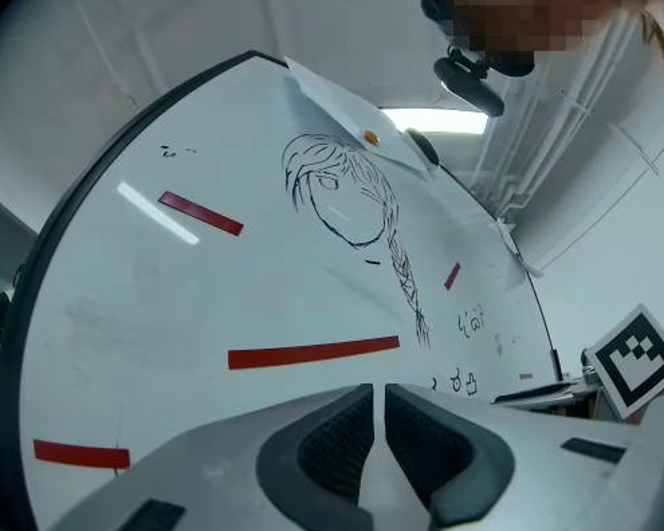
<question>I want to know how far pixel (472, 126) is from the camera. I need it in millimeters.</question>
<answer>1244 millimeters.</answer>
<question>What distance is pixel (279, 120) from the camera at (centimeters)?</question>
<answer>22.7 centimeters.</answer>
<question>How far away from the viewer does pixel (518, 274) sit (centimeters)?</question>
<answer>52.8 centimeters.</answer>
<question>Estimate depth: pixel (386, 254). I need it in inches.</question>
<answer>8.1 inches.</answer>
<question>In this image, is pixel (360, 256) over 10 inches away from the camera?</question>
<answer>No.</answer>
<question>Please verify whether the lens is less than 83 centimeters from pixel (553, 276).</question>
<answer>No.</answer>
